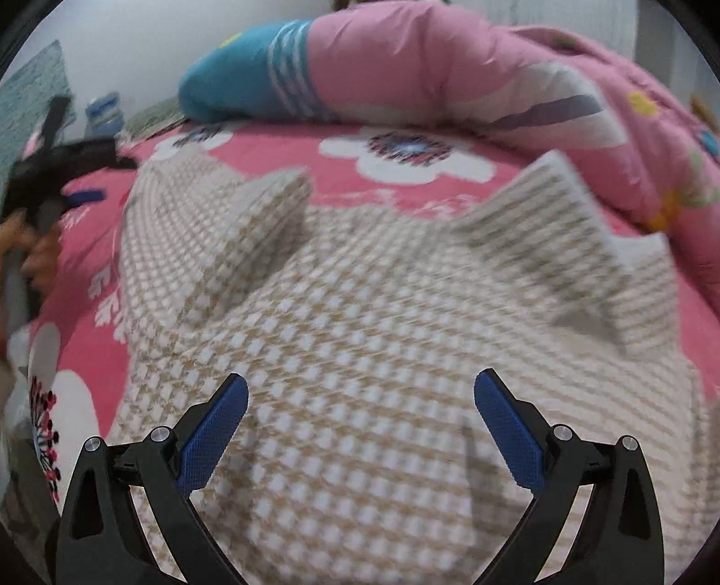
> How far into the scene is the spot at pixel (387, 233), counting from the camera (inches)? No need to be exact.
8 in.
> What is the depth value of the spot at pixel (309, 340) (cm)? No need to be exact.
The camera is 15 cm from the spot at pixel (309, 340).
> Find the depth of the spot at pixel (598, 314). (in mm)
It's 154 mm away.
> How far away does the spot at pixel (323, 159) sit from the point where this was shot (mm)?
Approximately 351 mm.
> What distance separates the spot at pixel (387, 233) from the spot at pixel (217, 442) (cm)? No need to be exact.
About 17 cm, straight-line.
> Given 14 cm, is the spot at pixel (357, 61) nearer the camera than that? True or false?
false
